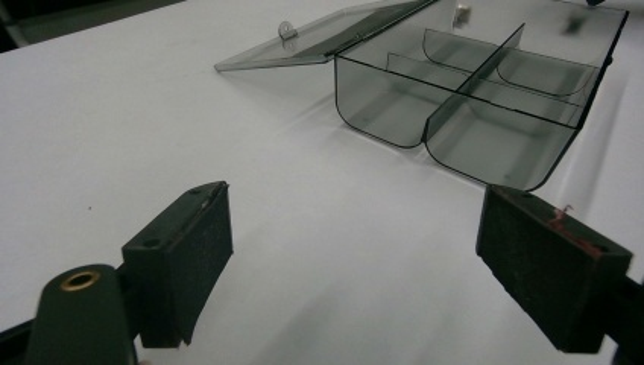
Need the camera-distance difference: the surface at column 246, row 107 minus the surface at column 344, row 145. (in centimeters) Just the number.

3.3

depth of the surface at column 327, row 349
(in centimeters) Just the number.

11.7

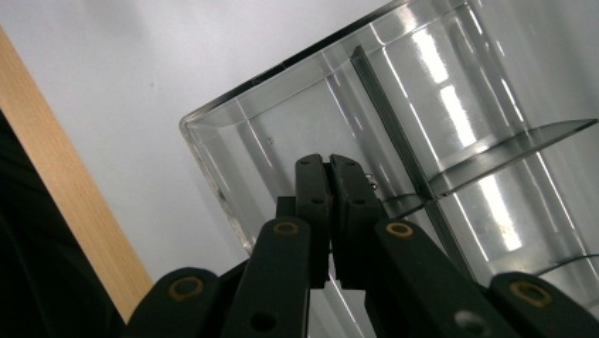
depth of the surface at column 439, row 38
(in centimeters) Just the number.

12.3

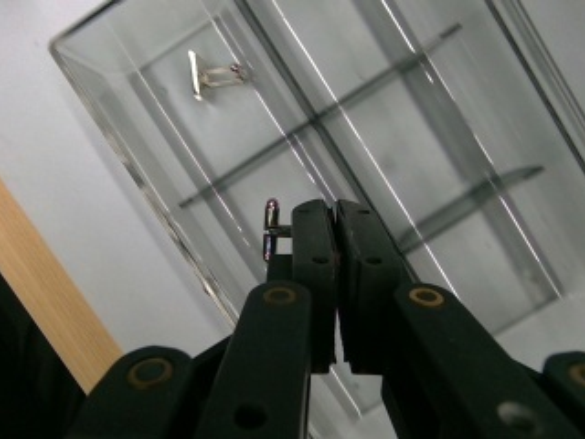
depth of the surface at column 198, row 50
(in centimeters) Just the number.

16.2

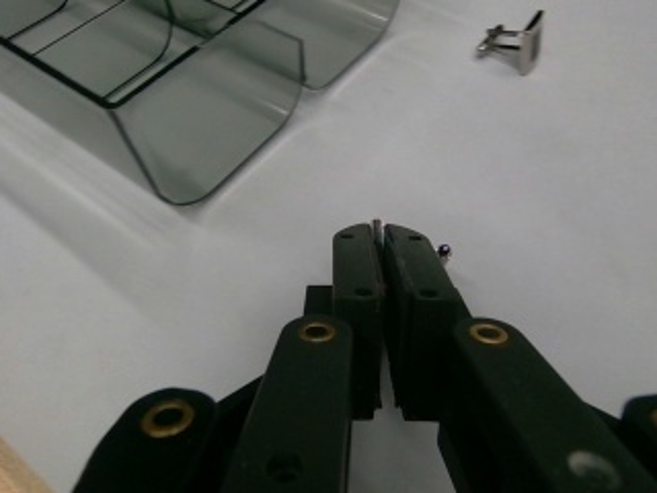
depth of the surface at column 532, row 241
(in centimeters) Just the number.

12.4

